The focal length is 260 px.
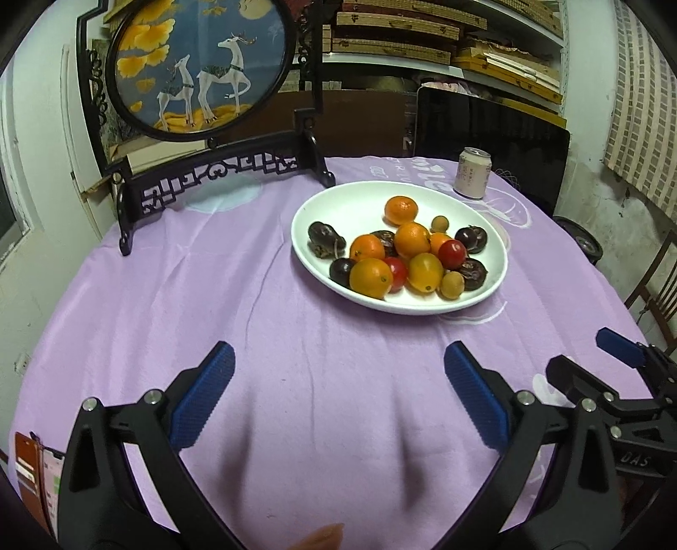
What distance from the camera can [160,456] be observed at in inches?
1.59

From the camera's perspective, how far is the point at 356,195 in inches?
14.66

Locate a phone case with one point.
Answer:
(33,473)

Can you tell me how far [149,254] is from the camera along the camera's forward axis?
0.999 ft

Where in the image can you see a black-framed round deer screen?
(198, 63)

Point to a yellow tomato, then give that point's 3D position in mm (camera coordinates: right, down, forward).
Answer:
[425,272], at (81, 3, 234)

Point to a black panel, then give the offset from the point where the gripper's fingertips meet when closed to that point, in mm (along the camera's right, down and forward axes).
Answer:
(495, 126), offset (713, -680, 765)

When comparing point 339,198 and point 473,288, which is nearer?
point 473,288

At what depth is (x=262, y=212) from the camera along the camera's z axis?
380mm

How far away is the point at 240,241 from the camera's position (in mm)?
325

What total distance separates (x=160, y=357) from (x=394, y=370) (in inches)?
8.19

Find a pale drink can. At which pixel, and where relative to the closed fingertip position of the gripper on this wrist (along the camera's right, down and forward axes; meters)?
(473, 172), offset (0.247, -0.210, 0.276)

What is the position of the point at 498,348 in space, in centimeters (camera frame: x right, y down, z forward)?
(15.1, 7.6, 20.4)

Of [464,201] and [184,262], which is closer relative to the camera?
[184,262]

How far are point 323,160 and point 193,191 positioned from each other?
0.275 m

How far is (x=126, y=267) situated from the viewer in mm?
286

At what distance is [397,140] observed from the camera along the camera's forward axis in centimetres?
103.8

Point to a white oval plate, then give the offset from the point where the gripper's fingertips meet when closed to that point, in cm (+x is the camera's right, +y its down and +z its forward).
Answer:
(338, 198), offset (0.1, -13.4, 22.9)

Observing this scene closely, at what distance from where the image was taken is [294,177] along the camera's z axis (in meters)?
0.482

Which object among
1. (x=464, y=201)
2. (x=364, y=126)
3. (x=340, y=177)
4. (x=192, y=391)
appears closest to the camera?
(x=192, y=391)

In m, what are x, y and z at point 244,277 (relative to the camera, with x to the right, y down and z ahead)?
(-0.103, 0.010, 0.271)

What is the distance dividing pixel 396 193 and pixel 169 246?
341 mm

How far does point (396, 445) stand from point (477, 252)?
0.807 ft
